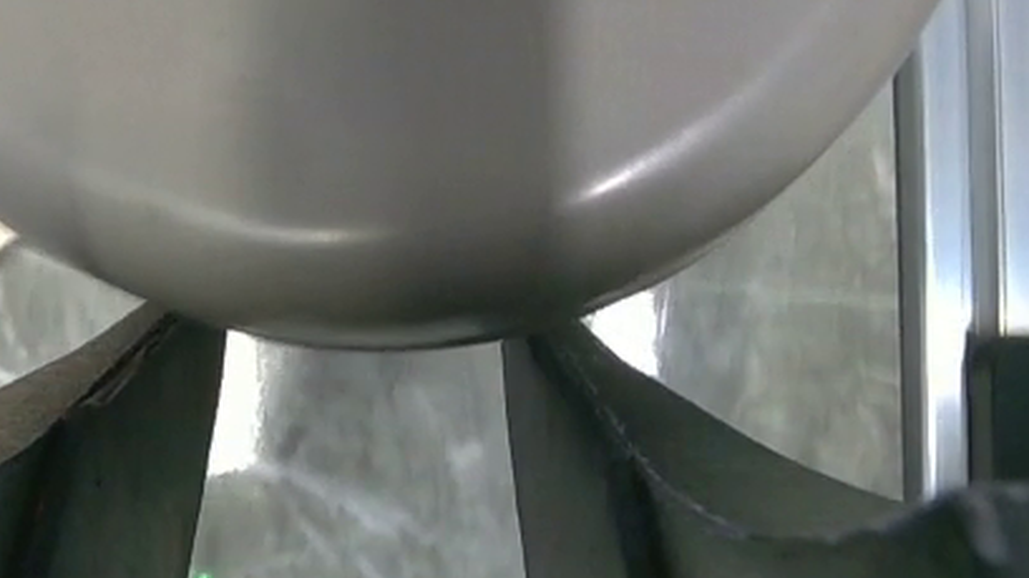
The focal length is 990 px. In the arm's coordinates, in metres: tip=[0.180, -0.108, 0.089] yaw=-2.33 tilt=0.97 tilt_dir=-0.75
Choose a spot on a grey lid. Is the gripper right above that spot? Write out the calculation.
Grey lid: pixel (330, 54)
Going straight down, the gripper lands at: (362, 301)
Offset right in the image ≈ 0.003 m
Offset up in the image ≈ 0.020 m
Image right, in the arm's axes = (cos(yaw), sin(yaw)) = (cos(-2.33), sin(-2.33)) = (-0.688, -0.725)
Image up, in the arm's axes = (-sin(yaw), cos(yaw)) = (0.725, -0.688)
Move = offset right × image right + offset up × image up = 0.003 × (-0.688, -0.725) + 0.020 × (0.725, -0.688) = (0.012, -0.016) m
Target = tip + move = (0.180, -0.108) + (0.012, -0.016) = (0.192, -0.124) m
Distance to move = √(0.012² + (-0.016)²) = 0.02000 m
Lined up (within 0.02 m)? 0.02000 ≥ 0.02, so no
